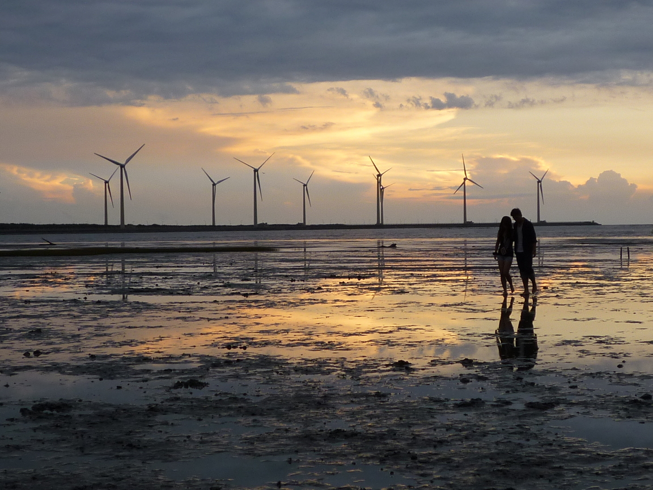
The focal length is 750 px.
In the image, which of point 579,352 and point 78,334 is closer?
point 579,352

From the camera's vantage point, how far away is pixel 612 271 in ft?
113

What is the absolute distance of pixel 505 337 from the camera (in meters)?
14.3

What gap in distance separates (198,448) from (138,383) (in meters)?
3.47

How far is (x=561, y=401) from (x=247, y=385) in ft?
13.5

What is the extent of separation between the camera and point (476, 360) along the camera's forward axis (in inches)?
471

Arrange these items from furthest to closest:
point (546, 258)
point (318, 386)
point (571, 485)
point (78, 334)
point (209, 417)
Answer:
point (546, 258) > point (78, 334) > point (318, 386) > point (209, 417) > point (571, 485)

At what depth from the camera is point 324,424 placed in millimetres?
8219

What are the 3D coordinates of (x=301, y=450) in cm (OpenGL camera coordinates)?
(-24, -199, -731)

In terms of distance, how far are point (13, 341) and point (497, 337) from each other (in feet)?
30.7

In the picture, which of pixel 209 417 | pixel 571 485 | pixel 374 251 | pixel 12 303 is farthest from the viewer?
pixel 374 251

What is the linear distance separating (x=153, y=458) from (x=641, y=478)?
4323 mm

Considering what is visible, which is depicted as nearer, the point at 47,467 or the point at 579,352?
the point at 47,467

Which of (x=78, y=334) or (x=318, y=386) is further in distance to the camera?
(x=78, y=334)

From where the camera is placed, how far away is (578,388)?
32.0ft

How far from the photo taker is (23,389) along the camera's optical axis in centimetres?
1016

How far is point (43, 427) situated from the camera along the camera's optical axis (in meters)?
8.20

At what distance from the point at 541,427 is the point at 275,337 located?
300 inches

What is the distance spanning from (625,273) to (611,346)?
21785mm

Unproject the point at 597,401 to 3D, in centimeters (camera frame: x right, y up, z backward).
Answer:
(325, -187, -905)

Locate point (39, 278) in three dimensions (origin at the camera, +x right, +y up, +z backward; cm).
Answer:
(-1280, -151, -3372)

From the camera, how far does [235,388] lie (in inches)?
400

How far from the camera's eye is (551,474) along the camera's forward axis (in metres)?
6.46
